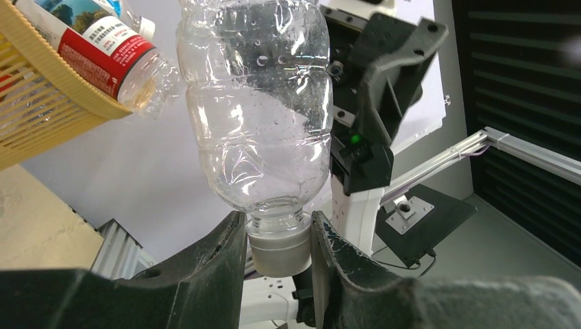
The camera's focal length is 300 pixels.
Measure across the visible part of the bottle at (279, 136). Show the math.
True span ≈ 5.1 cm
Endpoints: (197, 139), (329, 135)
Span in pixels = √((329 - 197)² + (139 - 135)²) = 132 px
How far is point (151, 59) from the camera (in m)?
0.254
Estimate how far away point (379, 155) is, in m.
0.331
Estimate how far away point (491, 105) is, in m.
2.359
